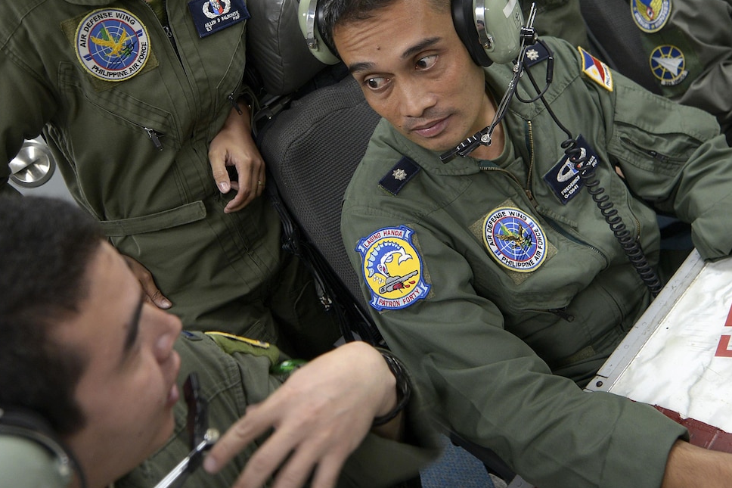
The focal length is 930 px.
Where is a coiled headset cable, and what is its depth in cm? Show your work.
Pixel: (597, 188)
Endpoints: (527, 67), (657, 294)
Span in pixels = sqrt((657 - 527)**2 + (294 - 67)**2) = 262 px
True span ~ 24.2 cm
Distance = focal length * true span / span in pixels = 930 * 24.2 / 262 = 85.9 cm
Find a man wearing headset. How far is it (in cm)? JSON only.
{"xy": [589, 279], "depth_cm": 84.2}
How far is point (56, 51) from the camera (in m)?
1.00
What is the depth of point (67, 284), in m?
0.51
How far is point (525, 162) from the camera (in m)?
0.86
